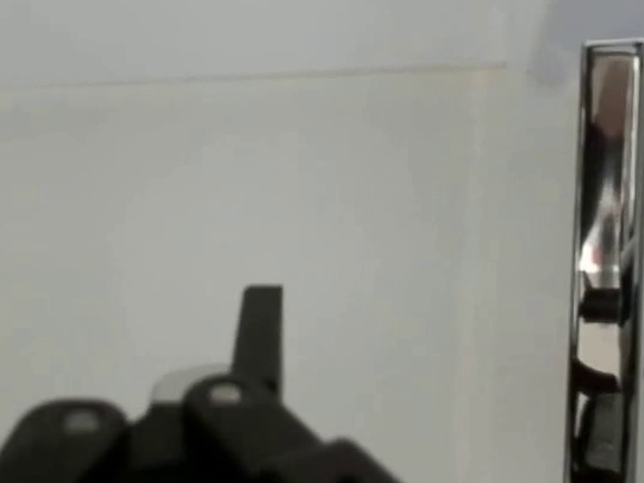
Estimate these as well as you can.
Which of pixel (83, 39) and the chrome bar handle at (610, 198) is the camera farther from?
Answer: Pixel (83, 39).
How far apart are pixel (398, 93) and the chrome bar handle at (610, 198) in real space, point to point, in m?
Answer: 0.069 meters.
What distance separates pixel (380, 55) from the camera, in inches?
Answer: 9.1 inches.
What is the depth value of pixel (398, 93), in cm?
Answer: 22.9 centimeters.
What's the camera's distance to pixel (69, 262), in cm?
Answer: 26.7 centimeters.
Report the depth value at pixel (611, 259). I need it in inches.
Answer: 7.0 inches.
